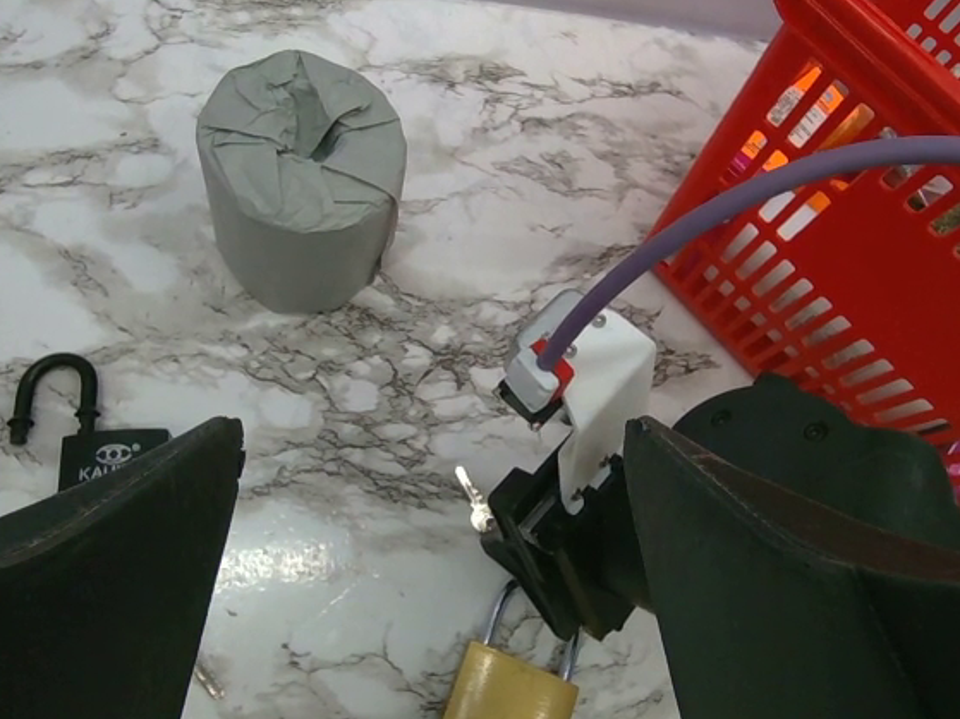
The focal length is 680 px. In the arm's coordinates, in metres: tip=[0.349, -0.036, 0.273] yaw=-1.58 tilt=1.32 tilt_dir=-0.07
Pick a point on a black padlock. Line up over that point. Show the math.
Black padlock: pixel (95, 452)
Going straight down, the gripper lands at: (342, 572)
Error right in the picture ≈ -0.132 m
Error up in the picture ≈ 0.053 m
Picture right, in the arm's axes = (cos(yaw), sin(yaw)) = (cos(-1.58), sin(-1.58)) = (-0.009, -1.000)
Picture up, in the arm's axes = (-sin(yaw), cos(yaw)) = (1.000, -0.009)
Move = error right × picture right + error up × picture up = -0.132 × (-0.009, -1.000) + 0.053 × (1.000, -0.009) = (0.054, 0.132) m
Target = tip + move = (0.349, -0.036) + (0.054, 0.132) = (0.403, 0.096) m
Distance to move = √(0.054² + 0.132²) = 0.143 m
Already lined up (within 0.02 m)? 0.143 ≥ 0.02, so no
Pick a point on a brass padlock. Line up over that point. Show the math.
Brass padlock: pixel (510, 706)
Going straight down, the gripper lands at: (342, 572)
Error right in the picture ≈ 0.092 m
Error up in the picture ≈ -0.067 m
Picture right, in the arm's axes = (cos(yaw), sin(yaw)) = (cos(-1.58), sin(-1.58)) = (-0.009, -1.000)
Picture up, in the arm's axes = (-sin(yaw), cos(yaw)) = (1.000, -0.009)
Move = error right × picture right + error up × picture up = 0.092 × (-0.009, -1.000) + (-0.067) × (1.000, -0.009) = (-0.068, -0.091) m
Target = tip + move = (0.349, -0.036) + (-0.068, -0.091) = (0.281, -0.127) m
Distance to move = √((-0.068)² + (-0.091)²) = 0.114 m
Already lined up (within 0.02 m)? 0.114 ≥ 0.02, so no
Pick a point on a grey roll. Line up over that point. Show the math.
Grey roll: pixel (301, 139)
Going straight down, the gripper lands at: (342, 572)
Error right in the picture ≈ -0.044 m
Error up in the picture ≈ 0.193 m
Picture right, in the arm's axes = (cos(yaw), sin(yaw)) = (cos(-1.58), sin(-1.58)) = (-0.009, -1.000)
Picture up, in the arm's axes = (-sin(yaw), cos(yaw)) = (1.000, -0.009)
Move = error right × picture right + error up × picture up = -0.044 × (-0.009, -1.000) + 0.193 × (1.000, -0.009) = (0.193, 0.042) m
Target = tip + move = (0.349, -0.036) + (0.193, 0.042) = (0.542, 0.006) m
Distance to move = √(0.193² + 0.042²) = 0.198 m
Already lined up (within 0.02 m)? 0.198 ≥ 0.02, so no
